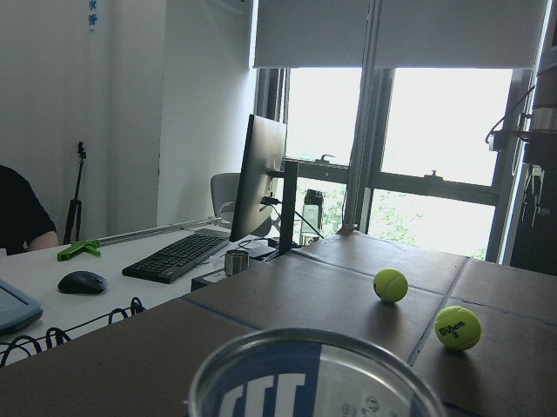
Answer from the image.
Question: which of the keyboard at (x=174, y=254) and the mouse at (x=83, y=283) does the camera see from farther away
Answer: The keyboard, I'd say.

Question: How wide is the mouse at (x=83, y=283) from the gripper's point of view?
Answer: Roughly 5.7 cm.

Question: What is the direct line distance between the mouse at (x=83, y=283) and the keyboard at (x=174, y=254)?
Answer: Somewhere around 31.6 cm.

